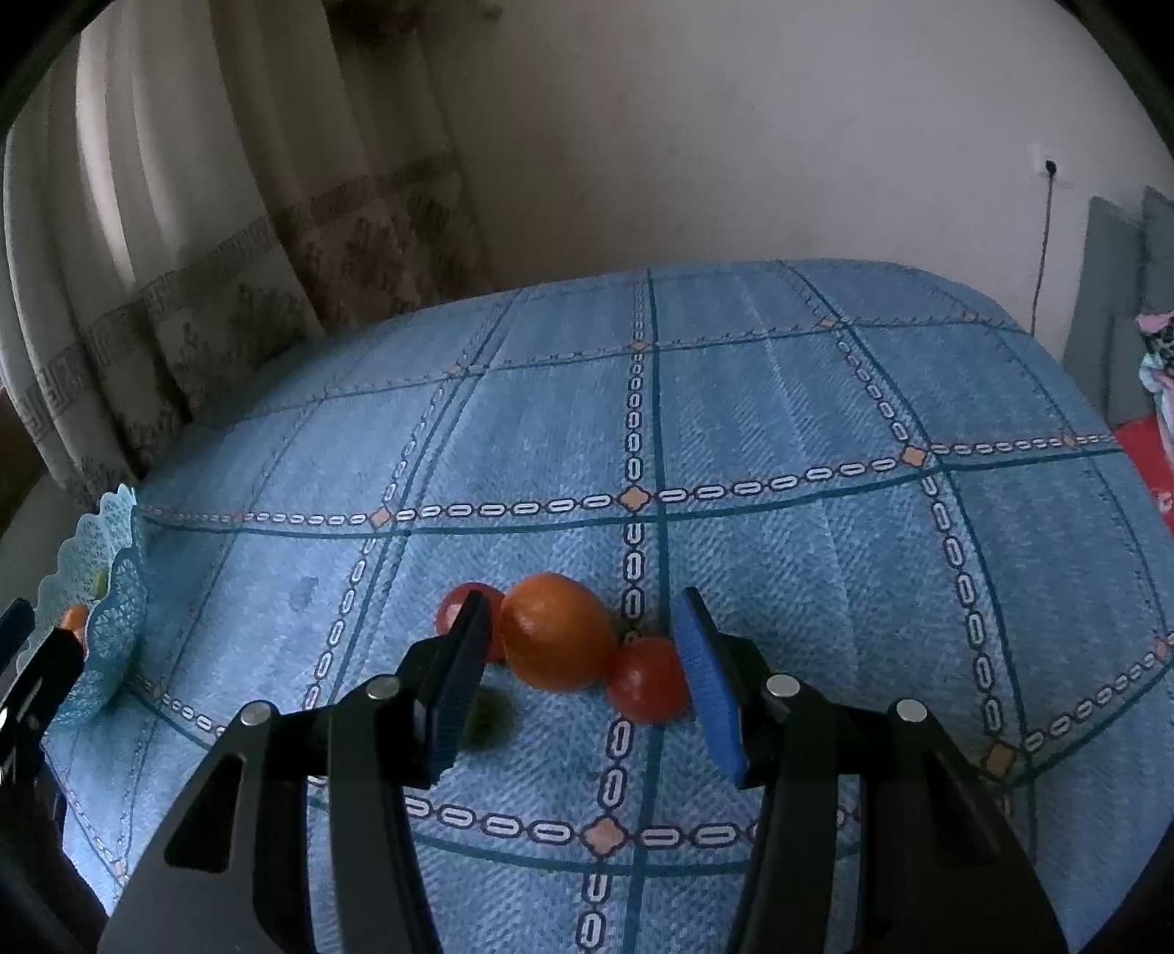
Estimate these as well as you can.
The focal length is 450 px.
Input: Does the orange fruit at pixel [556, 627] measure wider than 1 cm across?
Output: Yes.
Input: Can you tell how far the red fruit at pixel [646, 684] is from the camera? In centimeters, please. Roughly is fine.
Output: About 12 cm.
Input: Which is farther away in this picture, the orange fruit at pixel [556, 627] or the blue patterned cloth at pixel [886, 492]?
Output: I think the blue patterned cloth.
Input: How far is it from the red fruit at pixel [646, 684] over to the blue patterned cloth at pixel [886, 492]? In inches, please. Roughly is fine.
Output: roughly 5 in
